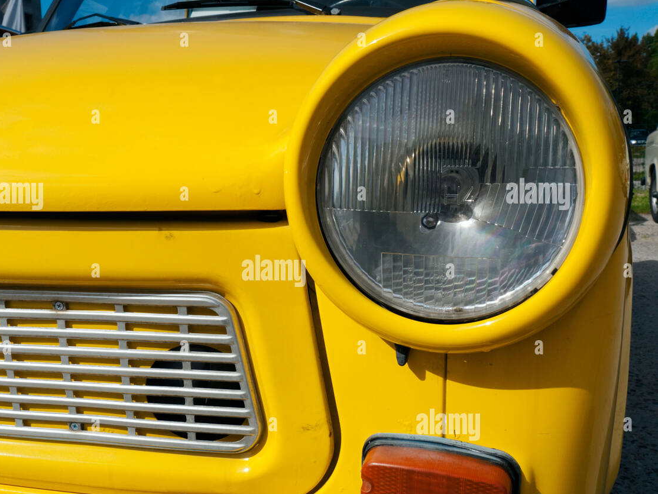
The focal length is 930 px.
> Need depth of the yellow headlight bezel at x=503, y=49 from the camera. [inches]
22.3 inches
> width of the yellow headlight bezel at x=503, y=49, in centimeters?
21.8 centimeters
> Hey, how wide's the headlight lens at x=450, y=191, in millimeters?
170 millimeters
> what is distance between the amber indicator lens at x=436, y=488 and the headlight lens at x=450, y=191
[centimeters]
19.7 centimeters
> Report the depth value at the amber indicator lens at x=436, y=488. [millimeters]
620 millimeters
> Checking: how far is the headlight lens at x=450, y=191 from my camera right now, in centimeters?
60.2 centimeters
